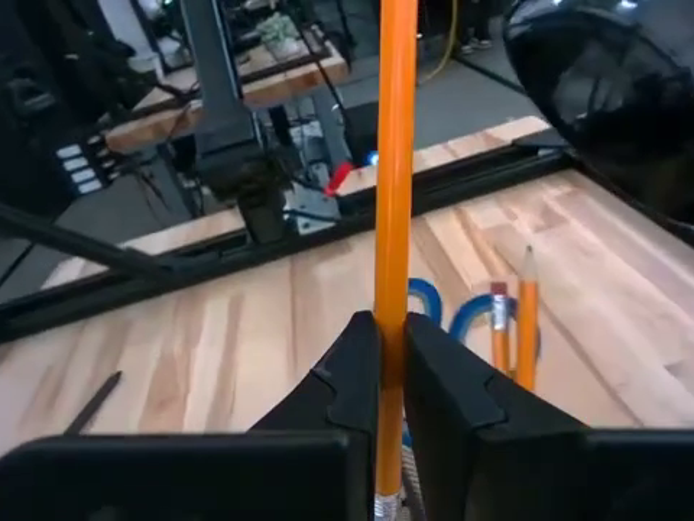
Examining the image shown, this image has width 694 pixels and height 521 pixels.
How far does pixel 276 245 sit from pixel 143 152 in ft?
3.81

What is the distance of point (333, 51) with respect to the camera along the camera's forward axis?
5.088 feet

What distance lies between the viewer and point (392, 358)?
99 millimetres

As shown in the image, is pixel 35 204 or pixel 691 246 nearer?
pixel 691 246

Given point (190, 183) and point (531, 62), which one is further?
point (190, 183)

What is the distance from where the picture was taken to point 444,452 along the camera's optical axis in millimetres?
74

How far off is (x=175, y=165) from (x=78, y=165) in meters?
0.32

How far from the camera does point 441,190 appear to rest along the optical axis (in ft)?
1.83

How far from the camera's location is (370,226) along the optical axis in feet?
1.82

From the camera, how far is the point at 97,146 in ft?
5.13

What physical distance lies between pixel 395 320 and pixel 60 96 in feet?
5.50

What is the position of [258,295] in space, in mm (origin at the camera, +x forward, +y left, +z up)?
(507, 95, -38)

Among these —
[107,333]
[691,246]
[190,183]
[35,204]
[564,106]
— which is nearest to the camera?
[564,106]

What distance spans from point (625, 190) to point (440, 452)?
0.550 ft

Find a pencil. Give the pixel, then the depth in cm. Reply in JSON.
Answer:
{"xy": [395, 190], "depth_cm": 9.6}

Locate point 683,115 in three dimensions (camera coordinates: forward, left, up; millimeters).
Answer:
(166, -121, 52)

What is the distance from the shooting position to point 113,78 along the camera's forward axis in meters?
1.57

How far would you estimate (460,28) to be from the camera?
397.5 cm
